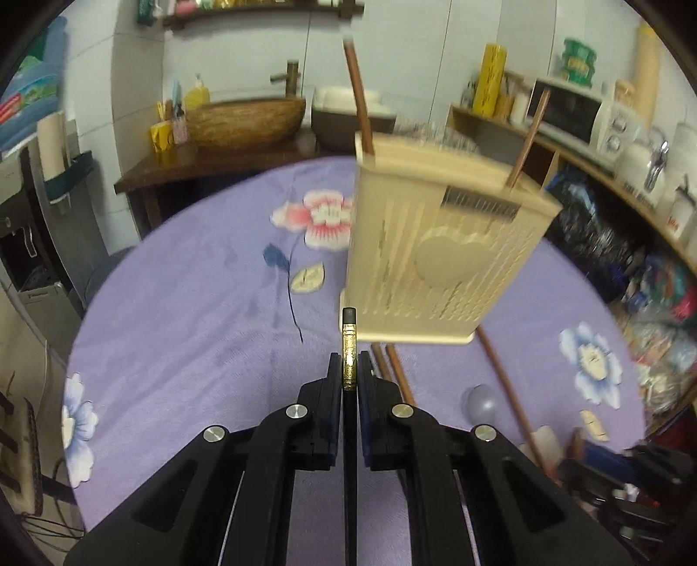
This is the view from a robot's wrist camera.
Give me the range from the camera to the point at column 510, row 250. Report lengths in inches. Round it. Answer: approximately 6 inches
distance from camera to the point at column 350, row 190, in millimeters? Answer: approximately 446 millimeters
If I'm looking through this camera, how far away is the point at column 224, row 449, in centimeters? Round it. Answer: approximately 6 centimeters
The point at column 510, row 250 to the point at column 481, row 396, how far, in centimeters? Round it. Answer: approximately 12 centimeters
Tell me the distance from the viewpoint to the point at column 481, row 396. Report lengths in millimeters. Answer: approximately 188 millimeters
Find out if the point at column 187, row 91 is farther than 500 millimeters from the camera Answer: yep
